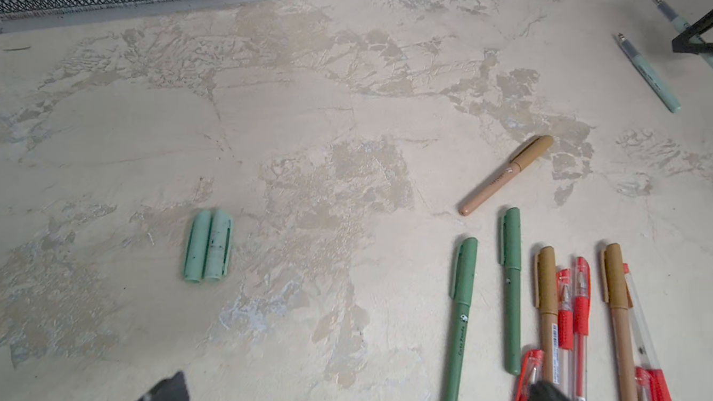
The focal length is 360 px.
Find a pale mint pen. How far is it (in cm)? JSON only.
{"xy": [643, 66], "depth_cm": 45.4}
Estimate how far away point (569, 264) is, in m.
0.334
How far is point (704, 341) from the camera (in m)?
0.316
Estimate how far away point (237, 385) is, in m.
0.266
